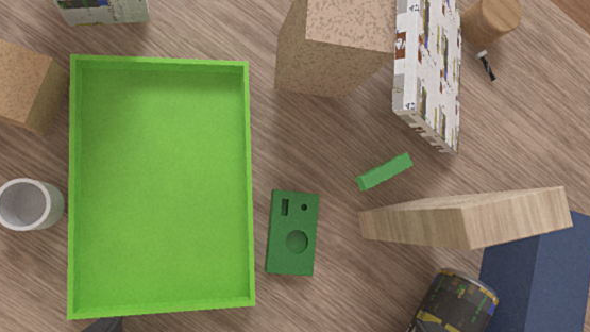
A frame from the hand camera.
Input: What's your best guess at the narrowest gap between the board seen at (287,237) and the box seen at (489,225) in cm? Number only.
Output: 4.1
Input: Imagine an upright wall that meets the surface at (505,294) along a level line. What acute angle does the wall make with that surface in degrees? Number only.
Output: 0
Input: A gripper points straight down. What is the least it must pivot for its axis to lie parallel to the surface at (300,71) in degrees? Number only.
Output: 0
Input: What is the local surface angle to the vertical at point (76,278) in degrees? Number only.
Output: 6
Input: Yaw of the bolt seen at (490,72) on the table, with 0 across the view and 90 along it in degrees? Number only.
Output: 61
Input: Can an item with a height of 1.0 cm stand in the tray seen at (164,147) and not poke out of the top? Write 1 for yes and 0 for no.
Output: 1
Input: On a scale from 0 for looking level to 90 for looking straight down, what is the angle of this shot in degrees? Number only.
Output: 74
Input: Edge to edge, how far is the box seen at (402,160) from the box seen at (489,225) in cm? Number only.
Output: 1.9
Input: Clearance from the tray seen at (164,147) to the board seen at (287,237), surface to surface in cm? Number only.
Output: 1.2
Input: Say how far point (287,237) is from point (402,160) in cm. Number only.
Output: 12.8
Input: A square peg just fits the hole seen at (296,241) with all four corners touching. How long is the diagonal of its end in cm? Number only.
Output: 2.1
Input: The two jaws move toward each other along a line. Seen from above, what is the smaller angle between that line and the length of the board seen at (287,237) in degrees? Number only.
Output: 85
